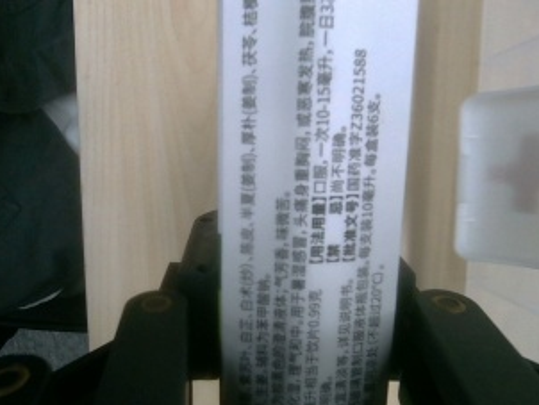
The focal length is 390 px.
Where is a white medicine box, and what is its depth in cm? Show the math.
Pixel: (311, 179)
Opposite edges: (220, 213), (402, 214)
Apparent size = √((402 − 220)² + (214 − 213)²) = 182 px
Actual size ≈ 3.1 cm
Distance from the camera = focal length × actual size / apparent size = 390 × 3.1 / 182 = 6.6 cm
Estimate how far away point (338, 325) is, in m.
0.068
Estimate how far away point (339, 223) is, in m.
0.063
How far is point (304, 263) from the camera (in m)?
0.064
